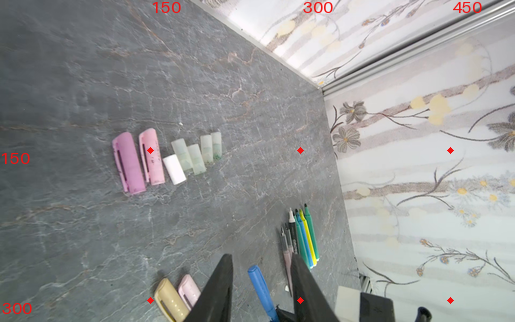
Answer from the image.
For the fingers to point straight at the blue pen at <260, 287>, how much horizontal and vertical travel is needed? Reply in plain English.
Go 0.2 cm to the left and 13.2 cm down.
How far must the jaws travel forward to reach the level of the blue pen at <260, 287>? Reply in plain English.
The blue pen at <260, 287> is 6.4 cm ahead.
